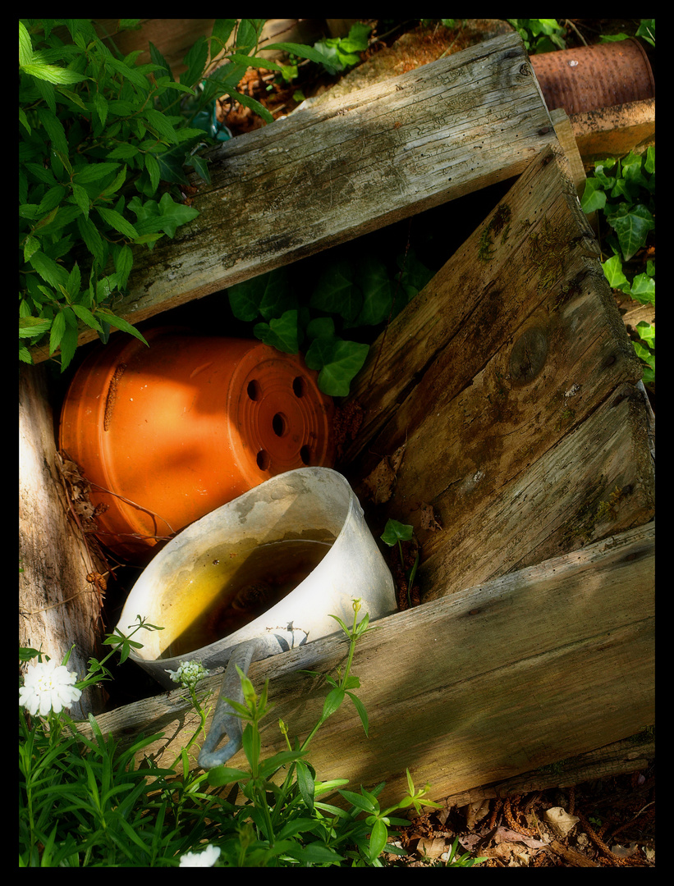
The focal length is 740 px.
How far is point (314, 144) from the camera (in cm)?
55.5
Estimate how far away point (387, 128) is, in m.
0.55
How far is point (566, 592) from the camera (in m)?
0.43
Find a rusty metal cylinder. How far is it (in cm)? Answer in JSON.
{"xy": [594, 76], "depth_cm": 66.6}
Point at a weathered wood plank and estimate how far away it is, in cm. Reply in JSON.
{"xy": [468, 679], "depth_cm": 45.5}
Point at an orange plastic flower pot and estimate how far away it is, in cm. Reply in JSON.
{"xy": [187, 430], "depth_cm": 57.4}
